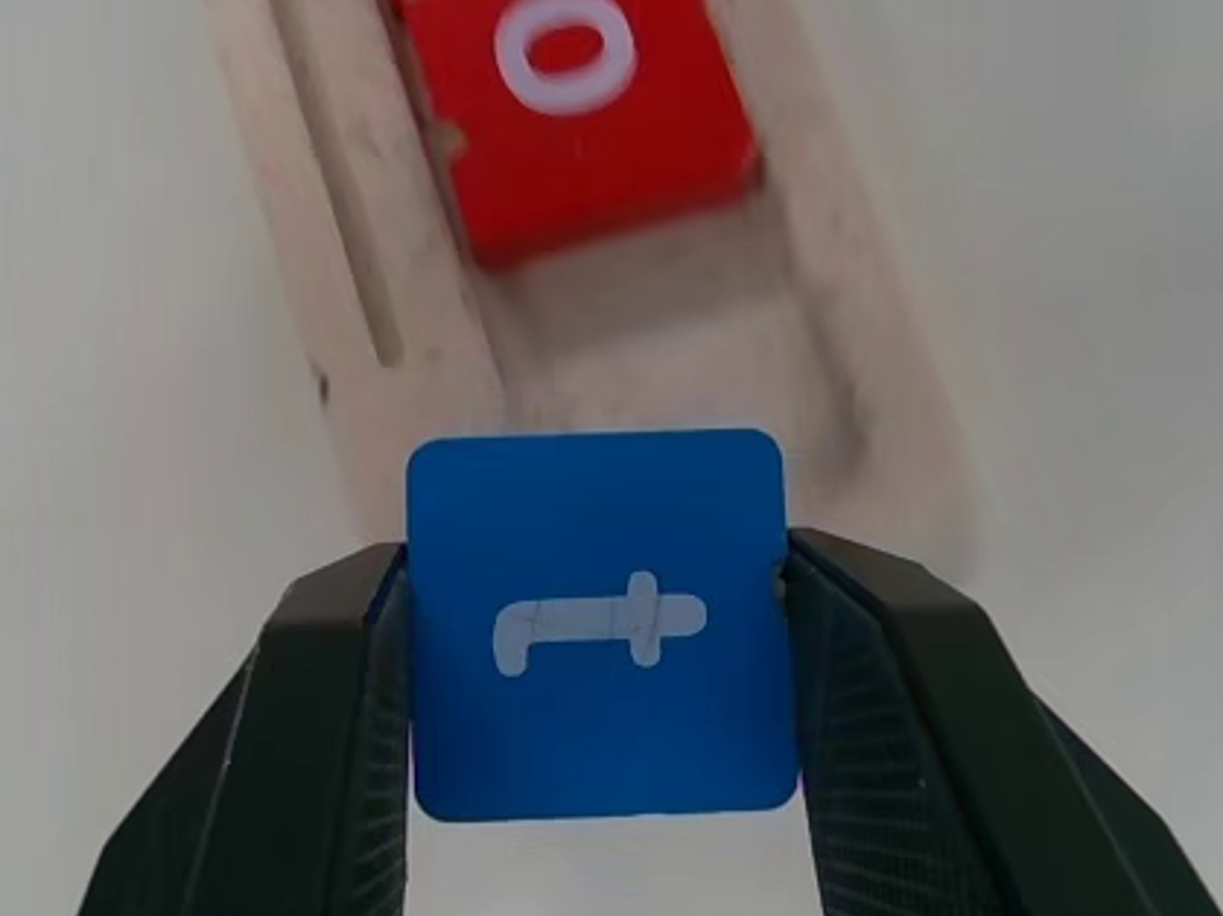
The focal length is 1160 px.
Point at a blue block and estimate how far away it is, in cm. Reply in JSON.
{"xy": [602, 672], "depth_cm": 9.2}
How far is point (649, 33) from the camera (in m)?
0.118
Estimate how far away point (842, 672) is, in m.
0.080
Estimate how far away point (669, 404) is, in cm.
12.9
